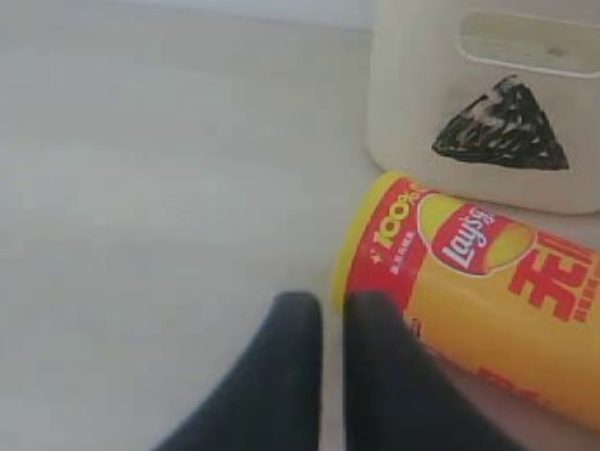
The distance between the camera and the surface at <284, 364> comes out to 9.4 cm.
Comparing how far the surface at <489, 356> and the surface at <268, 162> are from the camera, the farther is the surface at <268, 162>.
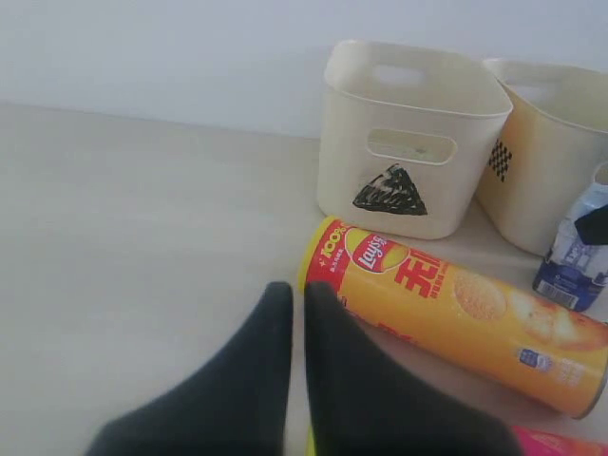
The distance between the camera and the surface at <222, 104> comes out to 66.9 cm.
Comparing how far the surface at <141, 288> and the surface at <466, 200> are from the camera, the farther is the surface at <466, 200>.
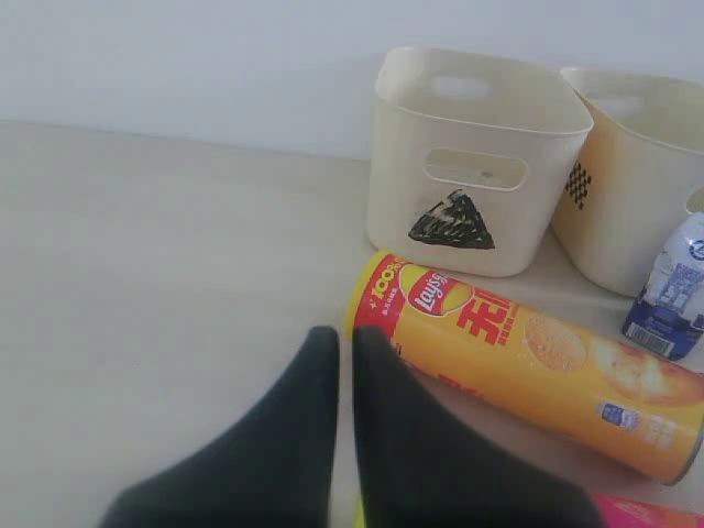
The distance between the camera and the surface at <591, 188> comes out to 49.1 cm.
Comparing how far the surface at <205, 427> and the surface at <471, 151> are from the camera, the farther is the surface at <471, 151>.
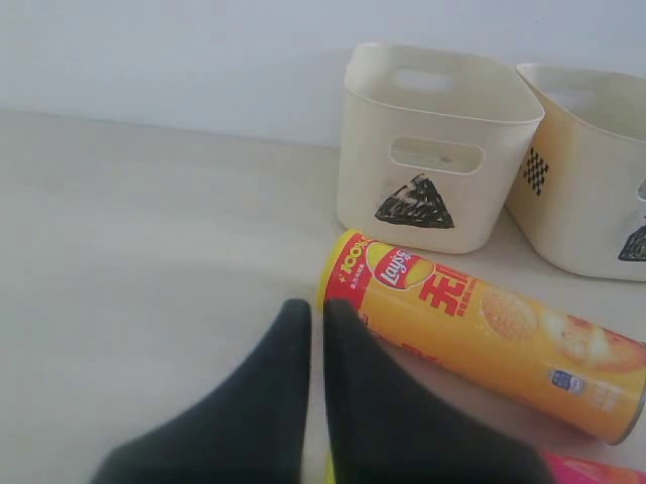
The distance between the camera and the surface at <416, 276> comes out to 35.0 cm.
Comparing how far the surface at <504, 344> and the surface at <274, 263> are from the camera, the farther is the surface at <274, 263>.
